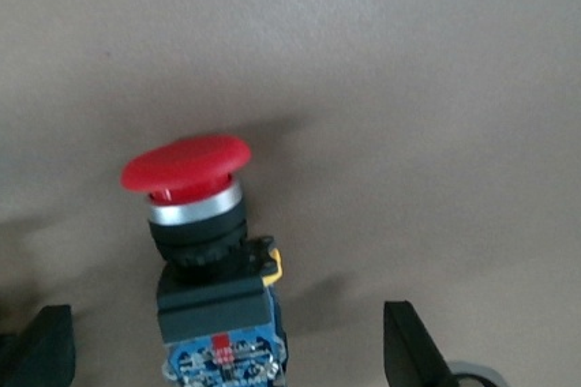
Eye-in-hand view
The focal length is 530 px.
- Q: in the gripper frame, how should the end effector translate to align with the red button near [199, 254]? (Unit: centimeters) Positive means right and down.
= (-0.8, -2.1)
